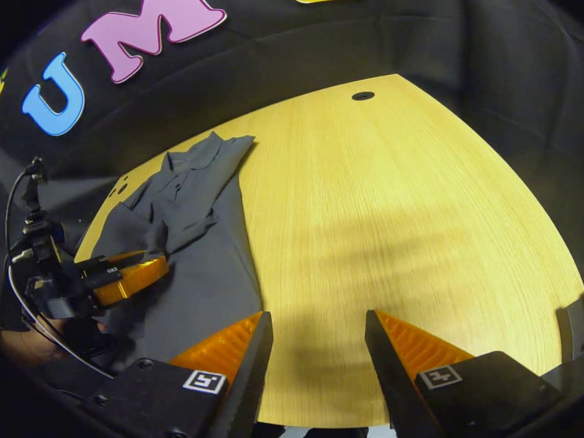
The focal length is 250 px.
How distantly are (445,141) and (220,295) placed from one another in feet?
1.340

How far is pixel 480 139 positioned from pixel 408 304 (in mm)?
306

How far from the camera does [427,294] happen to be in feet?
0.628

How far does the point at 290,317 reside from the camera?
23.3 cm

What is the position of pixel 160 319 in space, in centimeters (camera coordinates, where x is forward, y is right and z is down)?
(28.2, -19.3, 16.4)

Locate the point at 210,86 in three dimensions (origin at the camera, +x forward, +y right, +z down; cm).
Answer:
(53.1, -22.8, -39.9)

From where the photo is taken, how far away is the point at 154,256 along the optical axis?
33.9cm

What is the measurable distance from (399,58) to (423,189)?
1.666 ft

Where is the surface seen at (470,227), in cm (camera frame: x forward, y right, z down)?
(20.9, 19.2, 1.2)

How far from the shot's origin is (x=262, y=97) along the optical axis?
23.38 inches

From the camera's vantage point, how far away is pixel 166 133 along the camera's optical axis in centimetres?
66.7

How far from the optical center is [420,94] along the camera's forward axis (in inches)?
16.36

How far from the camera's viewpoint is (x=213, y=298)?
276mm

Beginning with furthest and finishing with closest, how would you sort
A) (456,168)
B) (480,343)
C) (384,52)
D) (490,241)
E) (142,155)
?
(142,155), (384,52), (456,168), (490,241), (480,343)

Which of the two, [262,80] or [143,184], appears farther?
[143,184]

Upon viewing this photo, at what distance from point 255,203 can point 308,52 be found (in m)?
0.457

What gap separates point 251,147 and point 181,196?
0.644 ft

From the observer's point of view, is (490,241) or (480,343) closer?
(480,343)

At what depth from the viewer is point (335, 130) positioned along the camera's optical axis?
1.411 feet

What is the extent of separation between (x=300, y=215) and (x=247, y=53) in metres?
0.484

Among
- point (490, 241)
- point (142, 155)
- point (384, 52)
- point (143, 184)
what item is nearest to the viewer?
point (490, 241)

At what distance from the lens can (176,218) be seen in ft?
1.284

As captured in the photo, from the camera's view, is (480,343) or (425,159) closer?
(480,343)
